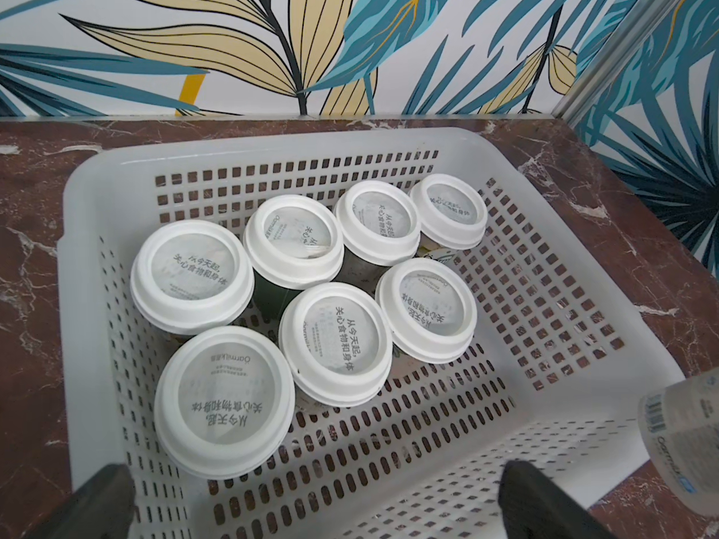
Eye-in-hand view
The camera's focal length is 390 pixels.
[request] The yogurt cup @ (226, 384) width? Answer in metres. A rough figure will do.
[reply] approximately 0.07 m
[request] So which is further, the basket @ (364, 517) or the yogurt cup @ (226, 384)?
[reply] the basket
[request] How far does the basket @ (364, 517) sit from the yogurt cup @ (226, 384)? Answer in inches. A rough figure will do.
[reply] approximately 5 in
